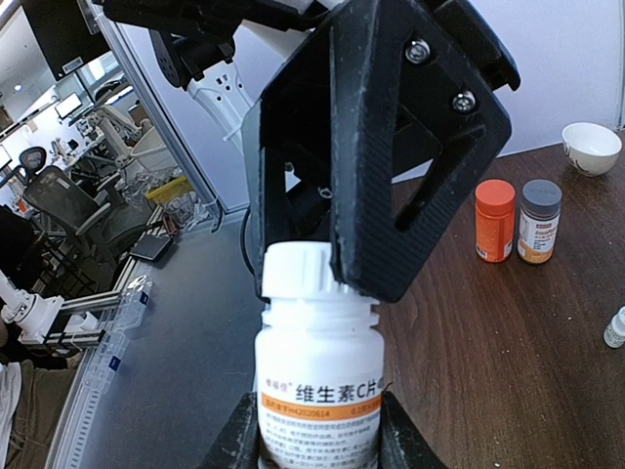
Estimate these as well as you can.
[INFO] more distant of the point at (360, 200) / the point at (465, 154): The point at (465, 154)
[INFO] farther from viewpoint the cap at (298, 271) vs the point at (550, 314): The point at (550, 314)
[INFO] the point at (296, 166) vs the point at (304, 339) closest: The point at (304, 339)
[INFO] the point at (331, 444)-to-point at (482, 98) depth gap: 25 mm
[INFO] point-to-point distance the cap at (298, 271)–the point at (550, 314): 403 mm
